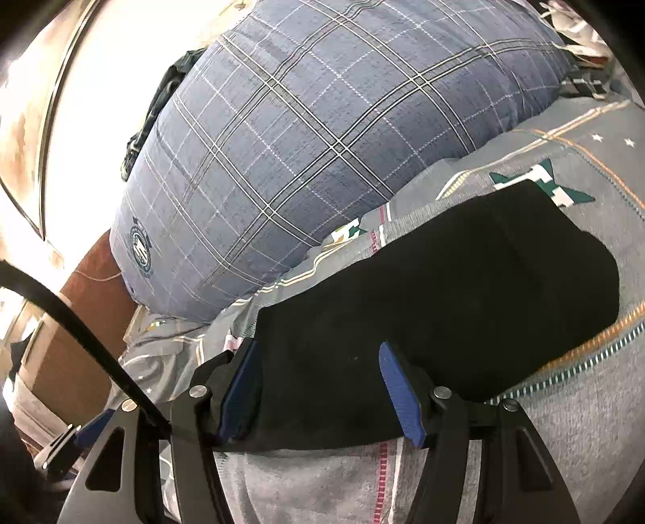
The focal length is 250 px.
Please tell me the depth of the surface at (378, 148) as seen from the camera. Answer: ~0.305 m.
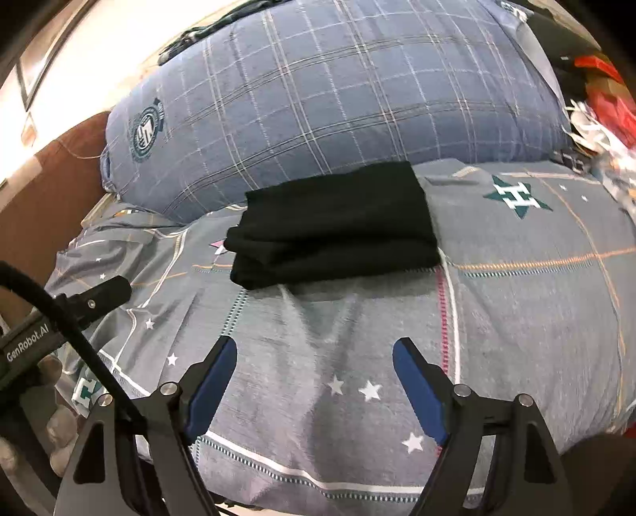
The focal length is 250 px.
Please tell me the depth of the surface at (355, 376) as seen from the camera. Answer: ~0.179 m.
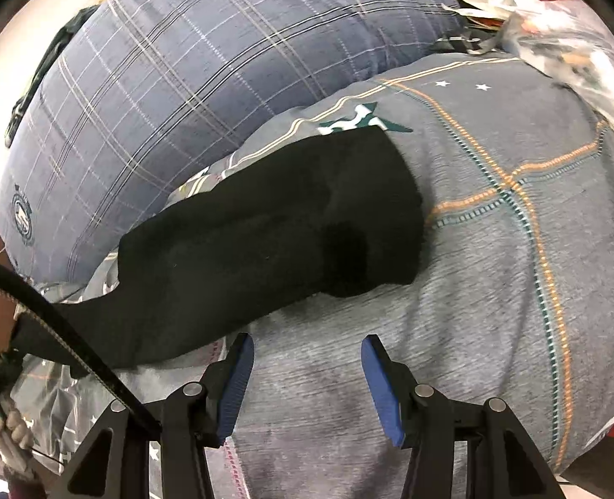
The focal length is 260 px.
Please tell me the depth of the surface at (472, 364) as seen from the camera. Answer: ~0.104 m.
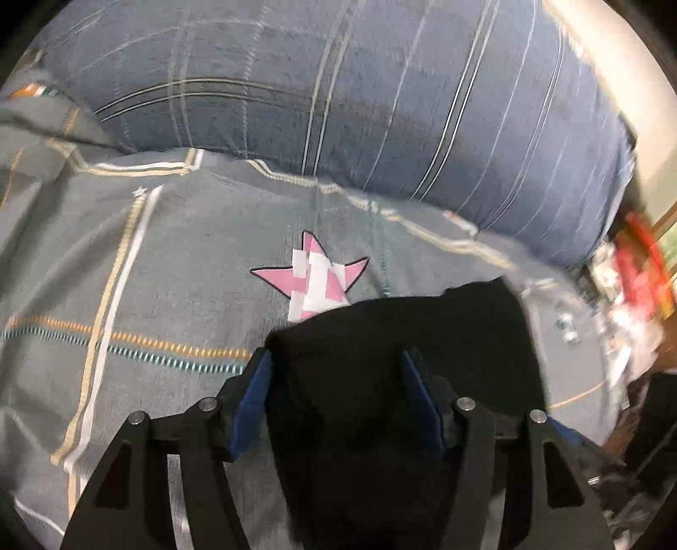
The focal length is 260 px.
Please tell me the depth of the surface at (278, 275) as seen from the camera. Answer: ~0.180 m.
